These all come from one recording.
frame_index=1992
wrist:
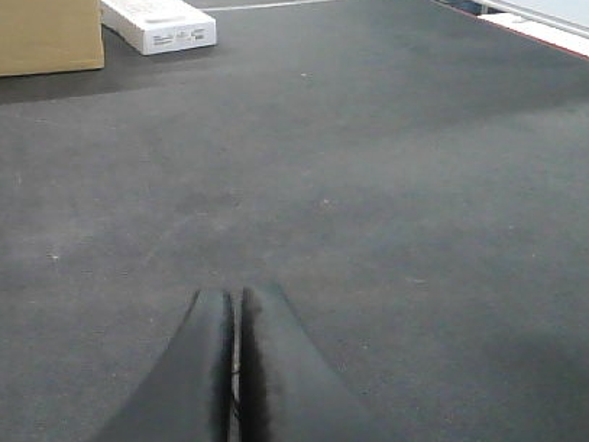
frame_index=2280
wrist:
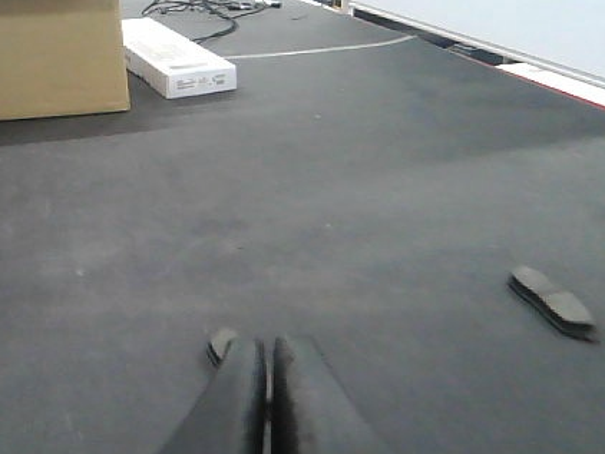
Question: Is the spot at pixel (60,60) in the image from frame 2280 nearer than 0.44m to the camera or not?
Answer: Nope

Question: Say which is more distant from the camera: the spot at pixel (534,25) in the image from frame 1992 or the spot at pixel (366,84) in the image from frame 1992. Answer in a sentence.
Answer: The farther one is the spot at pixel (534,25) in the image from frame 1992.

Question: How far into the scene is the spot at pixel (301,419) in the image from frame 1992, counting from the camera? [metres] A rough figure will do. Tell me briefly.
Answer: Estimated at 0.08m.

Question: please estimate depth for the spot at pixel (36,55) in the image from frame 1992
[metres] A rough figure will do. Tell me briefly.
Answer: Roughly 1.05m from the viewpoint.

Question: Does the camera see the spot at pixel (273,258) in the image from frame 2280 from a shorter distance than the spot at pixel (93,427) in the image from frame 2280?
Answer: Nope

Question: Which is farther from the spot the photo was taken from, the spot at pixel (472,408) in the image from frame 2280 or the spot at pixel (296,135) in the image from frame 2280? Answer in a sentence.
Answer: The spot at pixel (296,135) in the image from frame 2280 is further.

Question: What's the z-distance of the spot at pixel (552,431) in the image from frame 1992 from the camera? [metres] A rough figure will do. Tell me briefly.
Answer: Close to 0.48m.

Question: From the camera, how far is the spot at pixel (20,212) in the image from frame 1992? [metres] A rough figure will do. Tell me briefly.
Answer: Close to 0.70m.

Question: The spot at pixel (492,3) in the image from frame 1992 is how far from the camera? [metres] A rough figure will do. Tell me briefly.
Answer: 1.42m.

